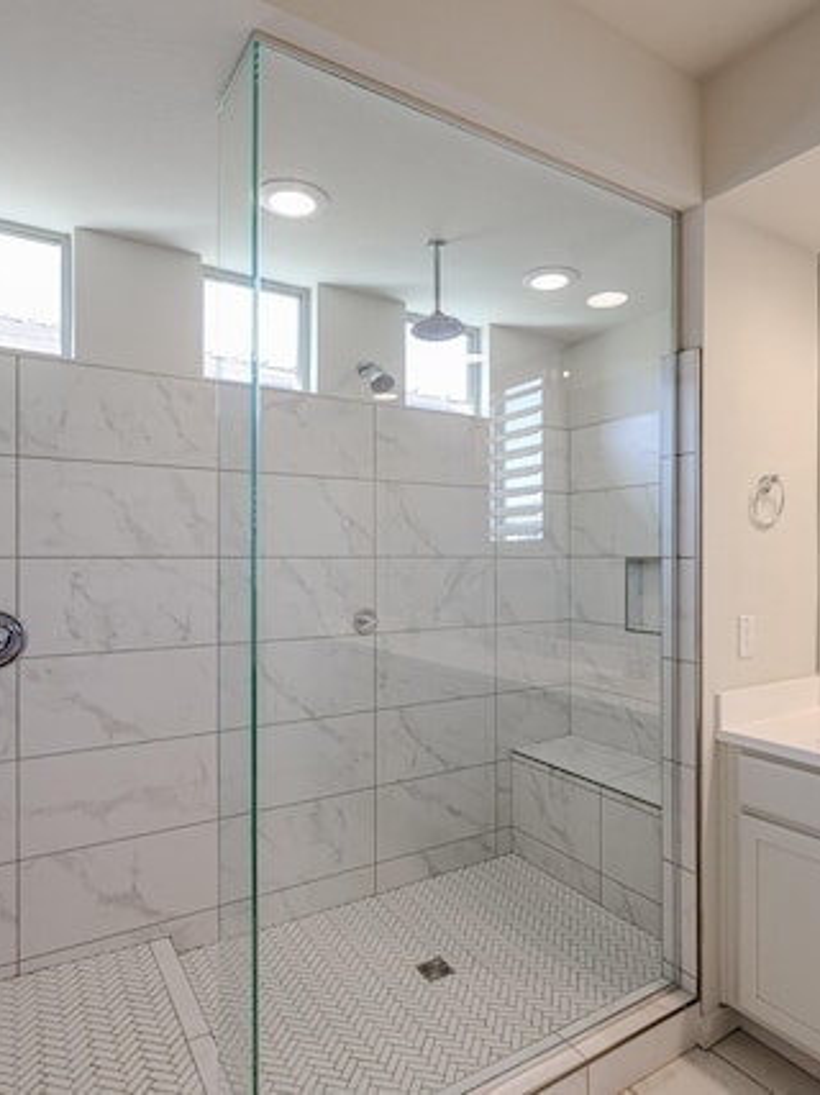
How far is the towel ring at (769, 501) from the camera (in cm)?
206.4
